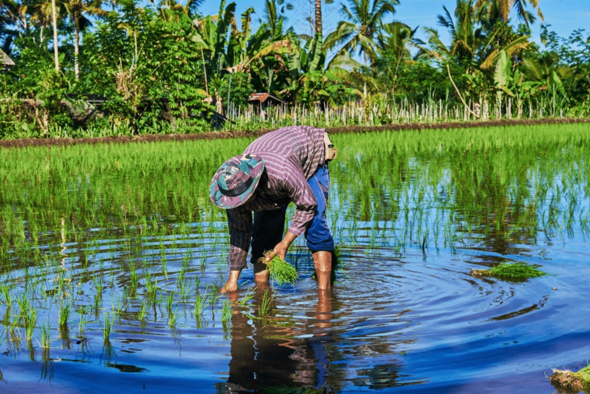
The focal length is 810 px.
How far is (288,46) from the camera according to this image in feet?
64.6

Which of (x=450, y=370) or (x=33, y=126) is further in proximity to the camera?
(x=33, y=126)

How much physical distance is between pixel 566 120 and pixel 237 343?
64.0 feet

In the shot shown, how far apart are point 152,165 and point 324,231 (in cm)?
722

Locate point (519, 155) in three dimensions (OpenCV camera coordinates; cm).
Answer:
(329, -61, 1177)

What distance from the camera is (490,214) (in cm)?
685

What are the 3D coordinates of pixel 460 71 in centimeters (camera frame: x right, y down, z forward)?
(508, -383, 2467)

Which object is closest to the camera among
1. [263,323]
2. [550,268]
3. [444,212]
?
[263,323]

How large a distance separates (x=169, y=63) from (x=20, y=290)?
13.6 meters

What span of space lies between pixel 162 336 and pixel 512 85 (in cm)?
2119

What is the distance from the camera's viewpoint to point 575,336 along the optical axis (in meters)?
3.45

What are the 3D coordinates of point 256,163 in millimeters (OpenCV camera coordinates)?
(-172, -148, 3618)

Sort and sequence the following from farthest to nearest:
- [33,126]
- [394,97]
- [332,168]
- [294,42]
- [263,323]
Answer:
[394,97] > [294,42] > [33,126] > [332,168] > [263,323]

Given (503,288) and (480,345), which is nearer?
(480,345)

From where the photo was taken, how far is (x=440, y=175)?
9.63 m

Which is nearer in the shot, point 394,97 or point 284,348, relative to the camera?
point 284,348

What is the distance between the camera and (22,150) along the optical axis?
46.4ft

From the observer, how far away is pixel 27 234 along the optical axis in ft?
20.4

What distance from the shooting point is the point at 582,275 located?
181 inches

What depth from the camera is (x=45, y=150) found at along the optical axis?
14164 mm

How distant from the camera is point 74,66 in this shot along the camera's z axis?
117 feet

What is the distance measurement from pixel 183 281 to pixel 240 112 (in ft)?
51.5

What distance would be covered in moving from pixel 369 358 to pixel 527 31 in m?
27.0
